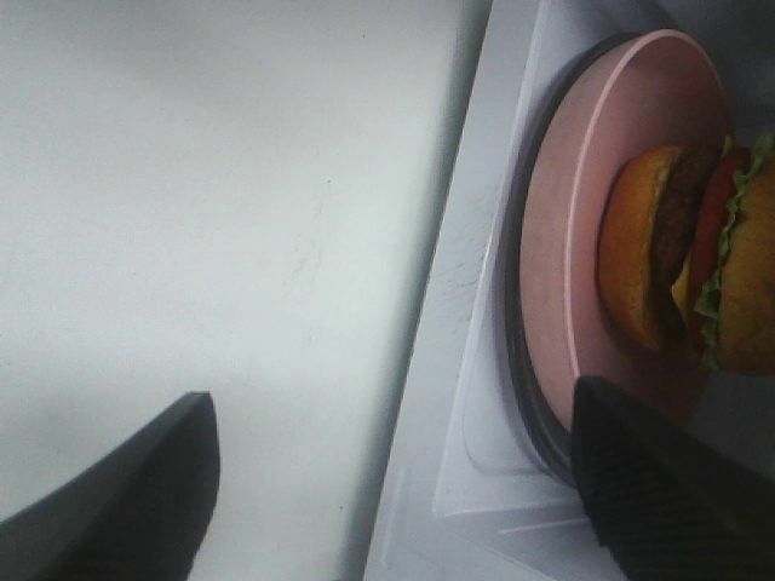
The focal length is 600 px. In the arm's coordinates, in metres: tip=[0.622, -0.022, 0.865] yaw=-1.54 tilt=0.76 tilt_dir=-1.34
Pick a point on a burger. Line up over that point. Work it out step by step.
Burger: pixel (678, 259)
Going straight down, the gripper lands at: (151, 307)
Gap right in the picture ≈ 0.200 m
Gap up in the picture ≈ 0.002 m
Picture right, in the arm's axes = (cos(yaw), sin(yaw)) = (cos(-1.54), sin(-1.54)) = (0.031, -1.000)
Picture up, in the arm's axes = (-sin(yaw), cos(yaw)) = (1.000, 0.031)
Move = gap right · picture right + gap up · picture up = 0.200 · (0.031, -1.000) + 0.002 · (1.000, 0.031) = (0.008, -0.200) m
Goal = tip + move = (0.622, -0.022) + (0.008, -0.200) = (0.630, -0.222) m
Distance to move = √(0.008² + (-0.200)²) = 0.200 m
Lined up already (within 0.02 m)? 0.200 ≥ 0.02, so no
